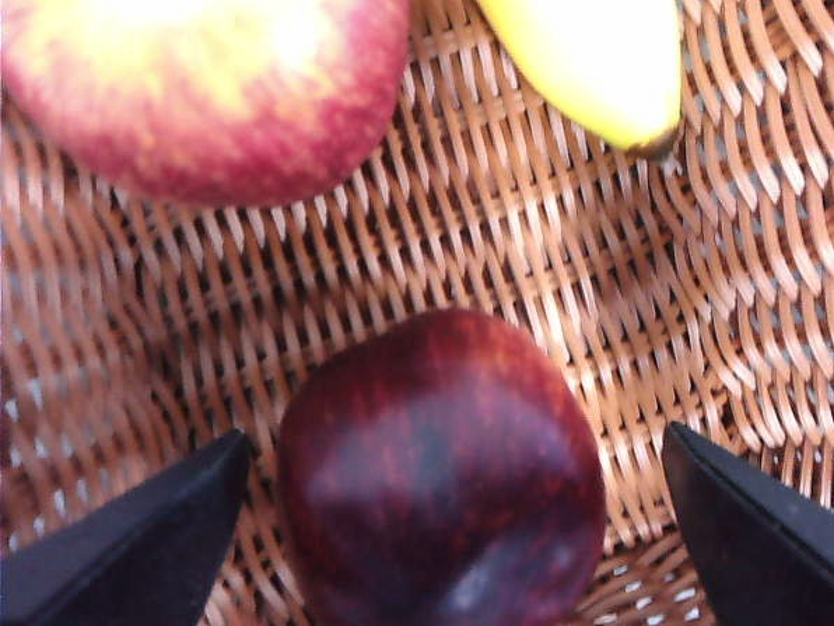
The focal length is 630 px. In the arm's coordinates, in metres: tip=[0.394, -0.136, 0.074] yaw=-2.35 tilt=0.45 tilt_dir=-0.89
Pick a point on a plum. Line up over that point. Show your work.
Plum: at (441, 471)
Spot straight below the gripper: (463, 443)
Gap right in the image: about -0.005 m
Gap up in the image: about -0.001 m
Image right, in the arm's axes = (cos(yaw), sin(yaw)) = (cos(-2.35), sin(-2.35)) = (-0.703, -0.711)
Image up, in the arm's axes = (-sin(yaw), cos(yaw)) = (0.711, -0.703)
Move = gap right * image right + gap up * image up = -0.005 * (-0.703, -0.711) + (-0.001) * (0.711, -0.703) = (0.003, 0.004) m
Target = tip + move = (0.394, -0.136) + (0.003, 0.004) = (0.397, -0.132) m
Length of the move = sqrt(0.003^2 + 0.004^2) = 0.005 m
Already lined up (within 0.02 m)? 0.005 < 0.02, so yes
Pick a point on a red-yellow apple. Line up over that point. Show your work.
Red-yellow apple: at (198, 72)
Spot straight below the gripper: (463, 443)
Gap right in the image: about -0.040 m
Gap up in the image: about 0.059 m
Image right, in the arm's axes = (cos(yaw), sin(yaw)) = (cos(-2.35), sin(-2.35)) = (-0.703, -0.711)
Image up, in the arm's axes = (-sin(yaw), cos(yaw)) = (0.711, -0.703)
Move = gap right * image right + gap up * image up = -0.040 * (-0.703, -0.711) + 0.059 * (0.711, -0.703) = (0.070, -0.013) m
Target = tip + move = (0.394, -0.136) + (0.070, -0.013) = (0.464, -0.149) m
Length of the move = sqrt(0.070^2 + (-0.013)^2) = 0.071 m
Already lined up (within 0.02 m)? 0.071 >= 0.02, so no
